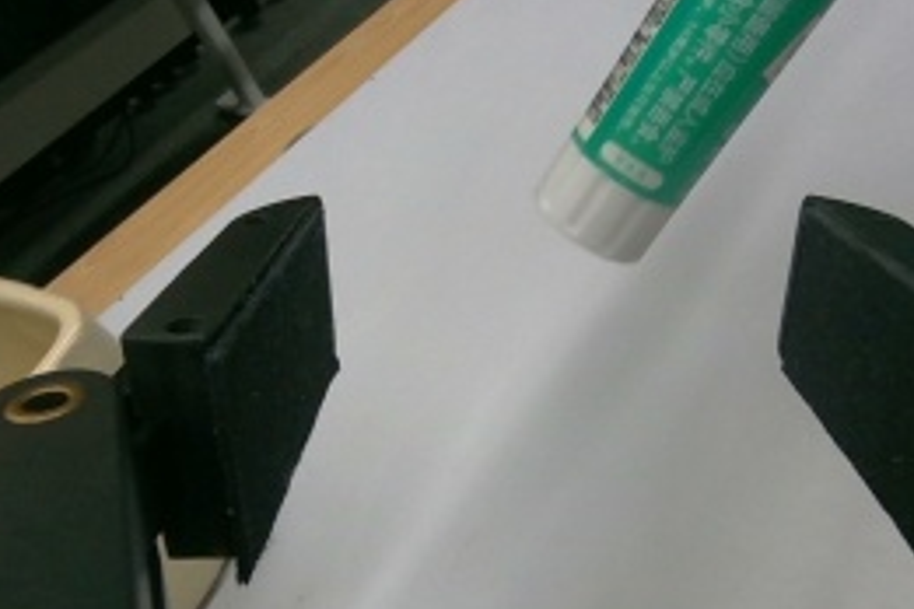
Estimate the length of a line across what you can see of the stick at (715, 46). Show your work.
True size ~ 2.3 cm
Endpoints: (657, 2), (768, 86)
Size in pixels = sqrt((768 - 657)**2 + (86 - 2)**2) = 139 px
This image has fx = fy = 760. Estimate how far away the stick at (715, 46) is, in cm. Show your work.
Distance = focal length * true size / size in pixels = 760 * 2.3 / 139 = 12.6 cm
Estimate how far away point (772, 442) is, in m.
0.242
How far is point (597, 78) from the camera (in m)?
0.410
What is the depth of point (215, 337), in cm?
7.4
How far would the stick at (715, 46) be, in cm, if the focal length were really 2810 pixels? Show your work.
Distance = focal length * true size / size in pixels = 2810 * 2.3 / 139 = 46.5 cm
